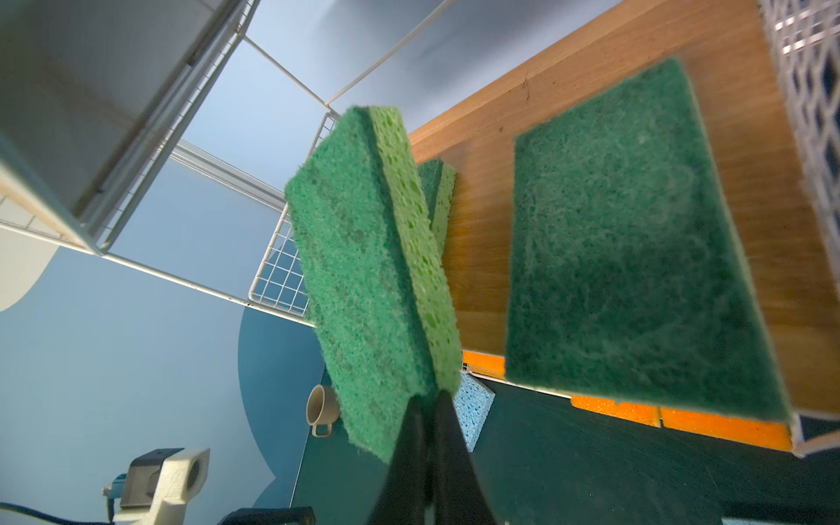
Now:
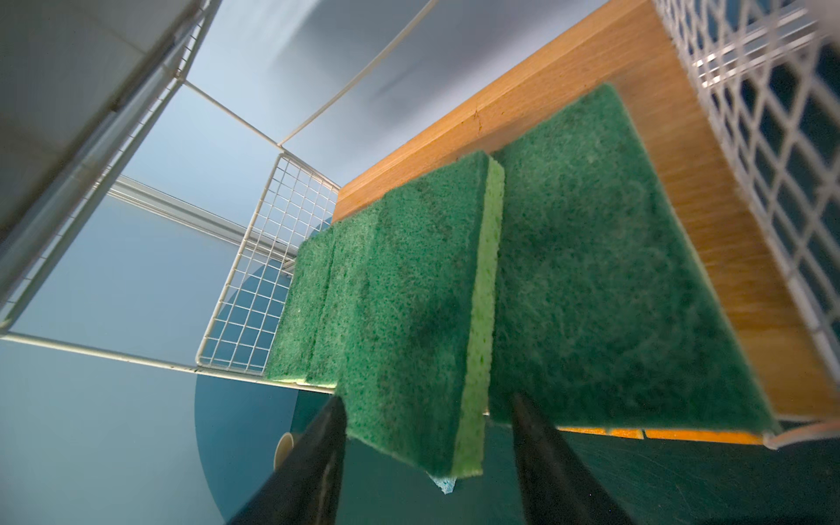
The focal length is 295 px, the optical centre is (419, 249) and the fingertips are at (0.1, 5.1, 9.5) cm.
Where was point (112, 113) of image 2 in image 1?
[188, 68]
